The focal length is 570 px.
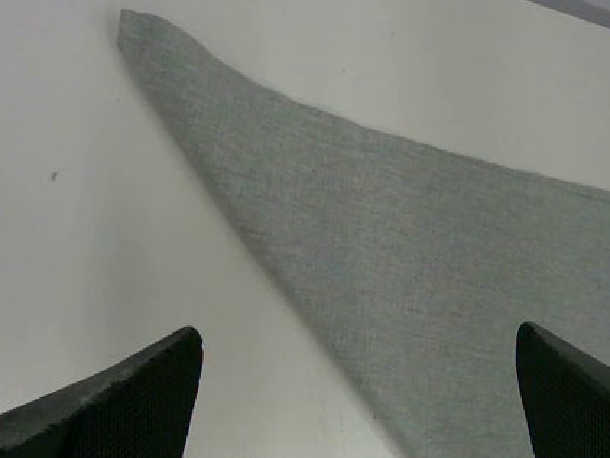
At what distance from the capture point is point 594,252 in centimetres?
45.8

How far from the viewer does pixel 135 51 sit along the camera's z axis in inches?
13.56

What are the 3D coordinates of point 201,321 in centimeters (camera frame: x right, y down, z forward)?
(-5.8, 5.3, 32.7)

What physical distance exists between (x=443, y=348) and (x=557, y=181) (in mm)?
187

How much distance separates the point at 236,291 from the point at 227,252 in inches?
0.94

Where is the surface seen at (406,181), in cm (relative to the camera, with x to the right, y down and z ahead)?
(7.3, -3.4, 39.9)

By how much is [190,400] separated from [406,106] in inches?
12.75

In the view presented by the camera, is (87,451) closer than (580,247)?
Yes

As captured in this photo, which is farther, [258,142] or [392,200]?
[392,200]

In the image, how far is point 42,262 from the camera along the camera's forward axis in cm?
30.5

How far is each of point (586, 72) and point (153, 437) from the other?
52.0 centimetres

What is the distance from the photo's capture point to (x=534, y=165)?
0.454 m

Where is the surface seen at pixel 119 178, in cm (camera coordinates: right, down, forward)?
(-10.3, -2.8, 32.9)

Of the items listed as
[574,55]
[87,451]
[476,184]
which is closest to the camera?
[87,451]

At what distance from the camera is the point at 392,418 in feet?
1.152

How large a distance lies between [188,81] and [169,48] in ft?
0.070

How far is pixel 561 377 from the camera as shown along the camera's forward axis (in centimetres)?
10.8

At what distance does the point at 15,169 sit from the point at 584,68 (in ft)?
1.533

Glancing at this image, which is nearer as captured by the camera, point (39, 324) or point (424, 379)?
point (39, 324)

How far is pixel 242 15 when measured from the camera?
384 mm

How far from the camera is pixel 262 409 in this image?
1.072ft

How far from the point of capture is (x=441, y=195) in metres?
0.409

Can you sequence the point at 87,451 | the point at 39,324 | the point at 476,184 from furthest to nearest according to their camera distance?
the point at 476,184 → the point at 39,324 → the point at 87,451
